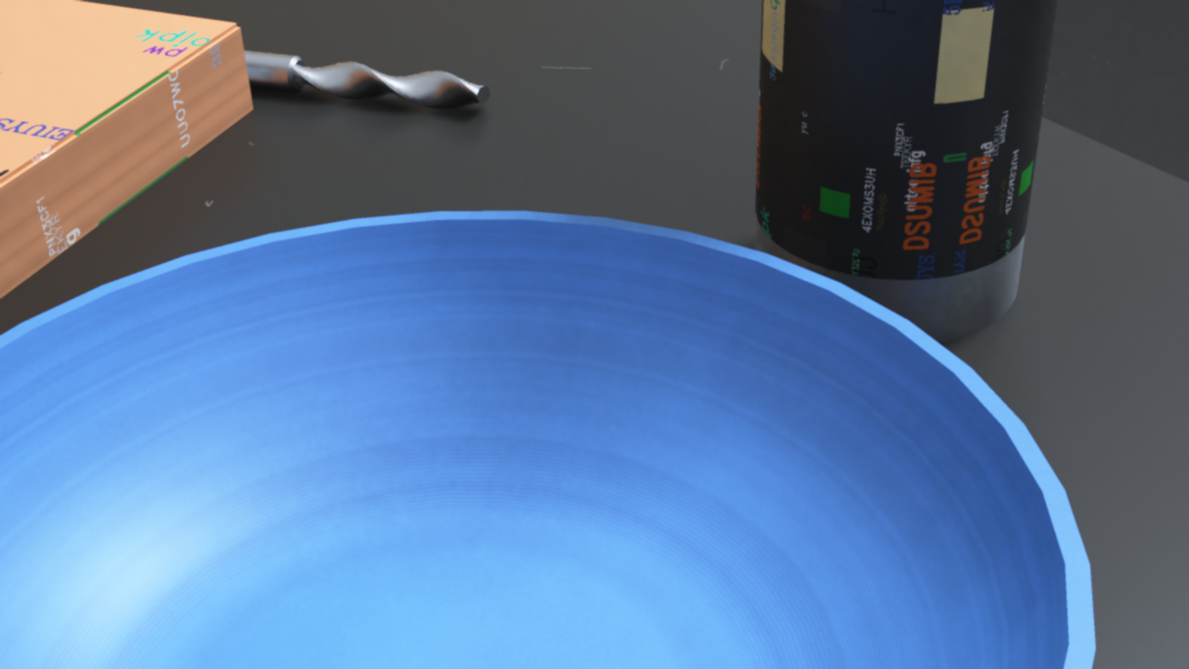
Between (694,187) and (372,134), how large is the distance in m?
0.085

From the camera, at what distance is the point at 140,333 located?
0.857ft

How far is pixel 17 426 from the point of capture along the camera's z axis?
0.245 metres

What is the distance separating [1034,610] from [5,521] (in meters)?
0.149

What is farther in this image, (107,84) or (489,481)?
(107,84)

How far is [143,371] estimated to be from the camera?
0.261 metres

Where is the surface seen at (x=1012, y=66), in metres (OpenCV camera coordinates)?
(0.074, -0.048, 0.283)

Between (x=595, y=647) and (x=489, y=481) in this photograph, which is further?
(x=489, y=481)

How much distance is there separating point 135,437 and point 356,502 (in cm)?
3.7

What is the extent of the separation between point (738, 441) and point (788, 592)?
30mm

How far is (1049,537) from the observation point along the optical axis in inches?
8.01

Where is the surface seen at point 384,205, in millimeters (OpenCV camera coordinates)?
(-48, -30, 364)

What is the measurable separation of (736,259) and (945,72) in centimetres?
5.3

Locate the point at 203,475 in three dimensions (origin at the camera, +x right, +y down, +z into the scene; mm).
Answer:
(-64, 23, 260)

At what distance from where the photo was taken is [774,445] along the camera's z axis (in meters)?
0.254

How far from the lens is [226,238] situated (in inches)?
13.88

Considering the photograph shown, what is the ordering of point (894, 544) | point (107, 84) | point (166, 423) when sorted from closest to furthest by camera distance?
point (894, 544) < point (166, 423) < point (107, 84)

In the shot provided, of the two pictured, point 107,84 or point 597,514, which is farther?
point 107,84

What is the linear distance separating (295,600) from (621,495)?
5.5 centimetres

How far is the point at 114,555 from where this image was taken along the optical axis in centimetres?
24.6

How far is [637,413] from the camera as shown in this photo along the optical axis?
0.878 ft

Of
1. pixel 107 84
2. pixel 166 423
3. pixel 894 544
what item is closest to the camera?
pixel 894 544

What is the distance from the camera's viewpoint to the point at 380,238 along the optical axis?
0.275 meters
